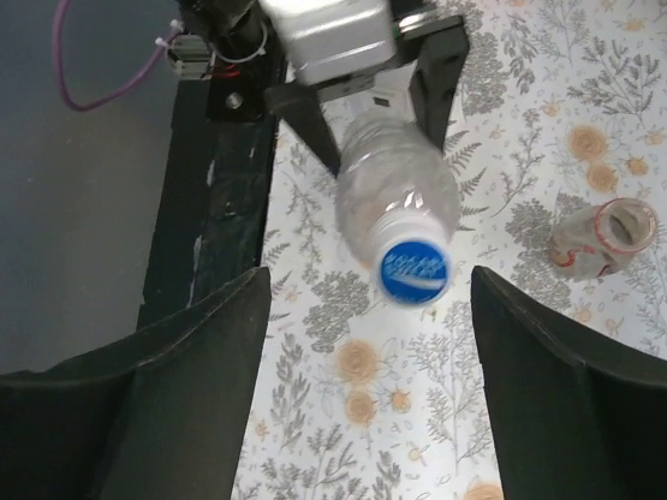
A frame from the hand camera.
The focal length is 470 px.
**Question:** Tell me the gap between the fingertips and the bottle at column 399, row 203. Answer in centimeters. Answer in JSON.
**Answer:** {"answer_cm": 5.2}

